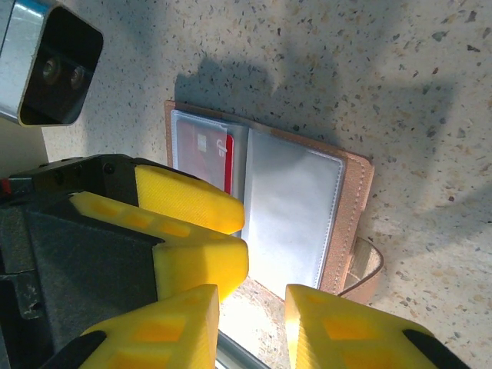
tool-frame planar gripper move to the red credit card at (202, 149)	30 mm to the left / 9 mm up
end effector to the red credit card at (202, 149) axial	116 mm
